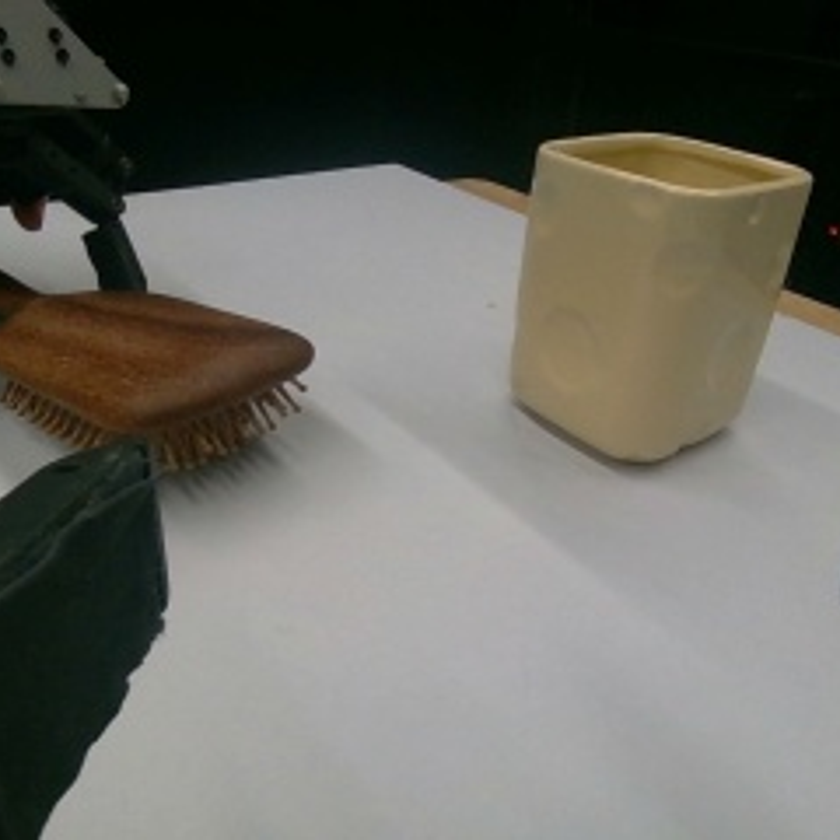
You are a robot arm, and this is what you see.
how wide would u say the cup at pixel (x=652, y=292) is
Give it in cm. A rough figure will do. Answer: 10 cm.
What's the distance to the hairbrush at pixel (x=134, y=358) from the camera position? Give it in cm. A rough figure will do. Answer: 27 cm.
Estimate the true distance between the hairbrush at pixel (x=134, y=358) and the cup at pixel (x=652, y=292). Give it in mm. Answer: 180 mm.
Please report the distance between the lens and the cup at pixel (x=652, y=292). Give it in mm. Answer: 257 mm.
